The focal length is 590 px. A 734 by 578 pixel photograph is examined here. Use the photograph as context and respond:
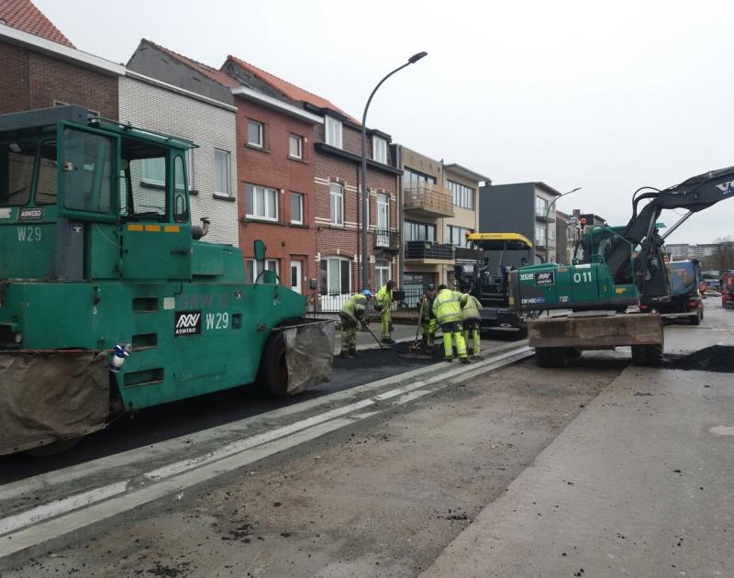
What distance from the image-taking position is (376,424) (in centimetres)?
713

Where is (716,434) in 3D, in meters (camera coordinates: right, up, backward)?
(3.76, -1.56, -6.39)

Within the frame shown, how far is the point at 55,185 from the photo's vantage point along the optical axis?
18.5 feet

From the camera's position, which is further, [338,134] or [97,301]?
[338,134]

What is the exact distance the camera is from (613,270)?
1254cm

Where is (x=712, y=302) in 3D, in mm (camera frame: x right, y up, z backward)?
(27934, -1076, -48062)

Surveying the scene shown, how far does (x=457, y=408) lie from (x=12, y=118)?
6.12 meters

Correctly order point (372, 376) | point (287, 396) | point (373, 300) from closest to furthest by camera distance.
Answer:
1. point (287, 396)
2. point (372, 376)
3. point (373, 300)

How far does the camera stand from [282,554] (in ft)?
12.2

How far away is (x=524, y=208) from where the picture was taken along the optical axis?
2168 inches

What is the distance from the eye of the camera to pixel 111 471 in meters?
5.25

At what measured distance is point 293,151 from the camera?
74.2 feet

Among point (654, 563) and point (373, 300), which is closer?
point (654, 563)

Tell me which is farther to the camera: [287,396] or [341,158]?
[341,158]

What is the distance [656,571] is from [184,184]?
5692mm

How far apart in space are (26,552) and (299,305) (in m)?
5.26

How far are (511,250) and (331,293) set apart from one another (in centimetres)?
803

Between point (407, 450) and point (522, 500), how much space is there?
1653 millimetres

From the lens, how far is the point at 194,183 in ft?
59.2

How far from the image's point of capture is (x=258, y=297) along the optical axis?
25.4 feet

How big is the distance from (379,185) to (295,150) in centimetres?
685

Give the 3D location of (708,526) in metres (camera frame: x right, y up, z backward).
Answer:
(2.34, -1.62, -4.06)

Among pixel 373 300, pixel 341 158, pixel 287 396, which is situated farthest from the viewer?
pixel 341 158
